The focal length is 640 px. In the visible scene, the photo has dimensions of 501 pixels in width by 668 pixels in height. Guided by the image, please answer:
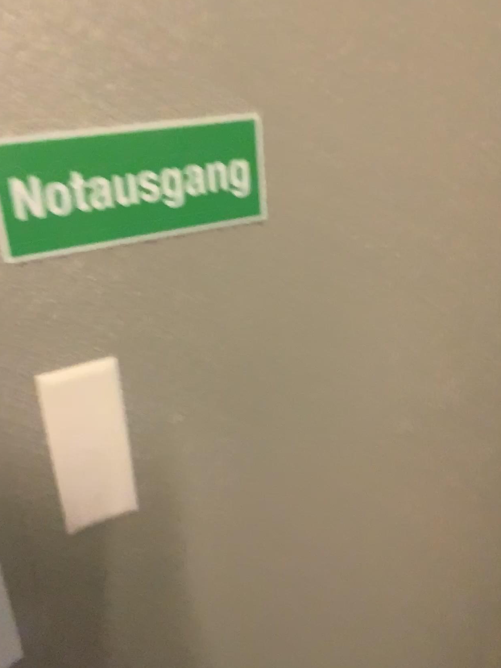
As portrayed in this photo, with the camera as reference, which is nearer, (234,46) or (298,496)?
(234,46)

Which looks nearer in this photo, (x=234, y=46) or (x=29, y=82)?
(x=29, y=82)

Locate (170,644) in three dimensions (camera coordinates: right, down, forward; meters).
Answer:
(-0.11, 0.43, 0.89)

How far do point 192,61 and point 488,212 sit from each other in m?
0.46

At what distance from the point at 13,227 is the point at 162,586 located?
51 cm

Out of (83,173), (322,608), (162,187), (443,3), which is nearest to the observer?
(83,173)

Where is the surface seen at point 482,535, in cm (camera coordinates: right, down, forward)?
(39, 34, 108)

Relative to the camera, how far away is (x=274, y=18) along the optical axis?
27.1 inches

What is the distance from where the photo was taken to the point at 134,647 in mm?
860

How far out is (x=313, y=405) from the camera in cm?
88

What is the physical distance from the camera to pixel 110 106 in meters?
0.64

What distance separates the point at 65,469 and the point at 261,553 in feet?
1.11

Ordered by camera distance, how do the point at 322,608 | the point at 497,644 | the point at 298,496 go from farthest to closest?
1. the point at 497,644
2. the point at 322,608
3. the point at 298,496

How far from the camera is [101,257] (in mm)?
683

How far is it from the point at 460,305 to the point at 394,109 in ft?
0.98

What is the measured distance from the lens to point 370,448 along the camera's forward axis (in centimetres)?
95

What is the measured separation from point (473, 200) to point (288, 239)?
28 centimetres

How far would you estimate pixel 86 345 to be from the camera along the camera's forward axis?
0.71 metres

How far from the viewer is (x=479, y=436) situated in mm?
1011

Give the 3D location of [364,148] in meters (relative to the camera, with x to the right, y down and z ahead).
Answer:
(0.14, -0.23, 0.78)

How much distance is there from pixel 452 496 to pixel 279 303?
1.57 ft

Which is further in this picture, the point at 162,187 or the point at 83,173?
the point at 162,187

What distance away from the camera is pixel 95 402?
73 centimetres
